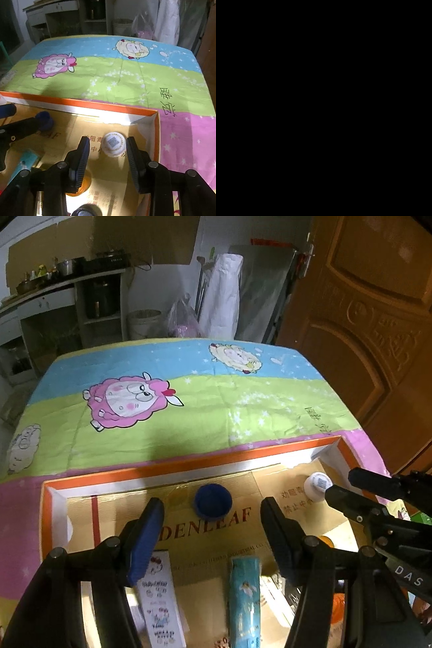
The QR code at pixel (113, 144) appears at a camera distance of 15 centimetres.
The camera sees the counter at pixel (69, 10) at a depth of 127 centimetres.
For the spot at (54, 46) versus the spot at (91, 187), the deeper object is the spot at (54, 46).
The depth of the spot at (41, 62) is 30 centimetres.
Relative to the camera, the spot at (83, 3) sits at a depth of 112 centimetres.
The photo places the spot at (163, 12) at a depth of 87 centimetres.
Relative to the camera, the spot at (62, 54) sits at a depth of 31 centimetres.
